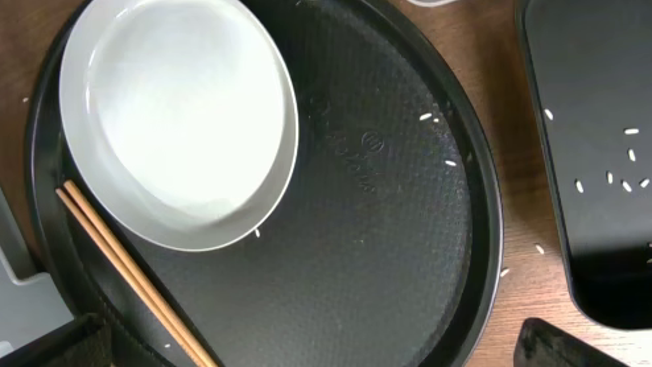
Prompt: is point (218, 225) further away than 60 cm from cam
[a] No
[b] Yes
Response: [a] No

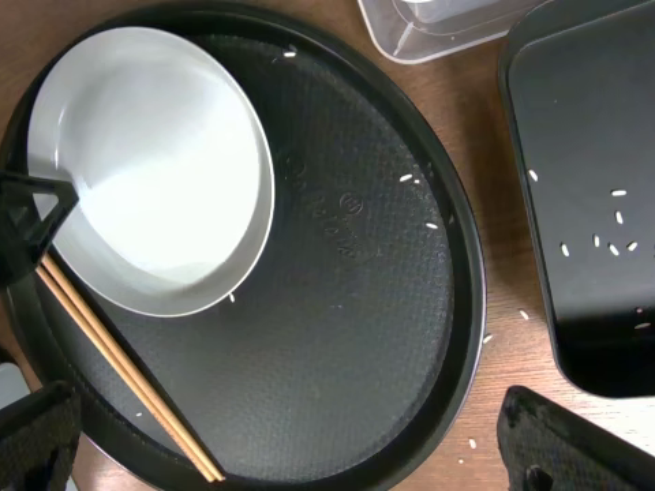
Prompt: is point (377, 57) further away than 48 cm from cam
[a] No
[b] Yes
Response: [a] No

